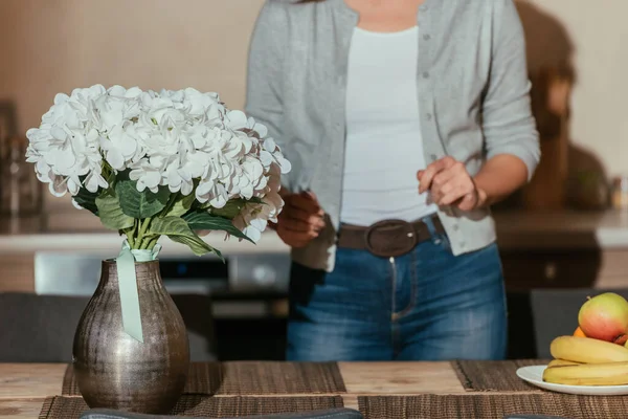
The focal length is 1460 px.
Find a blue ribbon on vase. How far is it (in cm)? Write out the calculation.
Location: (132, 286)
Edges: (128, 242), (130, 335)
Apparent size = sqrt((130 - 128)**2 + (335 - 242)**2) = 93 px
Actual size ~ 13.2 cm
Distance from the camera = focal length * actual size / apparent size = 1460 * 13.2 / 93 = 207.2 cm
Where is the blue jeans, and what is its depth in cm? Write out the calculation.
Location: (400, 307)
Edges: (289, 315), (505, 299)
Apparent size = sqrt((505 - 289)**2 + (315 - 299)**2) = 217 px
Actual size ~ 39.8 cm
Distance from the camera = focal length * actual size / apparent size = 1460 * 39.8 / 217 = 267.8 cm
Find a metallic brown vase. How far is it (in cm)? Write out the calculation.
Location: (128, 356)
Edges: (132, 411), (135, 263)
Apparent size = sqrt((135 - 132)**2 + (411 - 263)**2) = 148 px
Actual size ~ 21.1 cm
Distance from the camera = focal length * actual size / apparent size = 1460 * 21.1 / 148 = 208.1 cm
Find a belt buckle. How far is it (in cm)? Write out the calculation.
Location: (391, 238)
Edges: (364, 240), (416, 236)
Apparent size = sqrt((416 - 364)**2 + (240 - 236)**2) = 52 px
Actual size ~ 9.4 cm
Distance from the camera = focal length * actual size / apparent size = 1460 * 9.4 / 52 = 263.9 cm
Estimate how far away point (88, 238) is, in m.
3.510
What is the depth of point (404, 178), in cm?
270.3
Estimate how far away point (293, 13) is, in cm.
273.1
